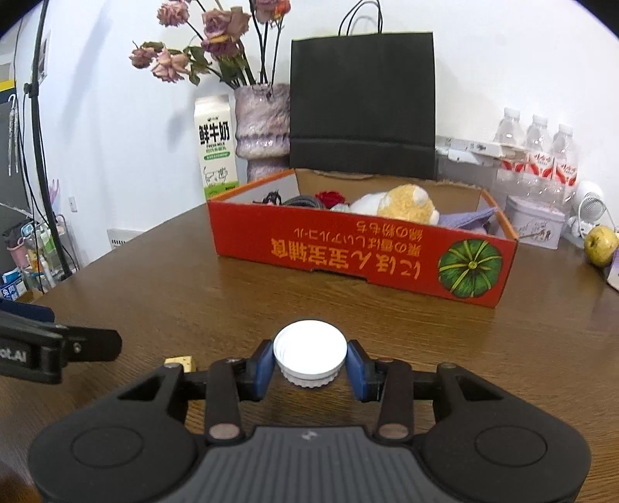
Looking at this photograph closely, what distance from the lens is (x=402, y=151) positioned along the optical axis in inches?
15.97

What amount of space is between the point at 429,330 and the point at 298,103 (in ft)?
1.395

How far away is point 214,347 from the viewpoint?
205mm

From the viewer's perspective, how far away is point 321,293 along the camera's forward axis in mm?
265

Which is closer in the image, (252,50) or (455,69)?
(455,69)

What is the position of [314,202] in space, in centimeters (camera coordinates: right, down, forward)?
(0.5, -8.9, 32.5)

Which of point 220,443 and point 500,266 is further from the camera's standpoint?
point 500,266

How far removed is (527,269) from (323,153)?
1.201 feet

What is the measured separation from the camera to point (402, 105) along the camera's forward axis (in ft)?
1.214

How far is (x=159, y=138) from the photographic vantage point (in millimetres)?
705

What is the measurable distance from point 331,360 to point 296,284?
5.95 inches

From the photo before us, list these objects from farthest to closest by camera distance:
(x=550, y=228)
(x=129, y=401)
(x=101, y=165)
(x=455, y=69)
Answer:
(x=101, y=165), (x=455, y=69), (x=550, y=228), (x=129, y=401)

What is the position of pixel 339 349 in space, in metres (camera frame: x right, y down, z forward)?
(0.015, 0.035, 0.140)

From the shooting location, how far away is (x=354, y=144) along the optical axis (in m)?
0.432

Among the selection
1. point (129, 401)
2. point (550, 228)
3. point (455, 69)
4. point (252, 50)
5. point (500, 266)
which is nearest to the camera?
point (129, 401)

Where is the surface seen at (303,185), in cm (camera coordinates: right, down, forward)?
(-1.3, -16.5, 49.0)

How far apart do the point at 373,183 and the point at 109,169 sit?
1.003 metres

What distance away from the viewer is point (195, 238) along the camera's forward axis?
404 millimetres

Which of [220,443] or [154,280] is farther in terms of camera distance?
[154,280]

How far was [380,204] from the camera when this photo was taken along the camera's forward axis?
11.86 inches

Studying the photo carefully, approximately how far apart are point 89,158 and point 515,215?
141.9 centimetres

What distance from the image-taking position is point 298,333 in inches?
5.84

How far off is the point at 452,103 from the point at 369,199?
32.5 centimetres
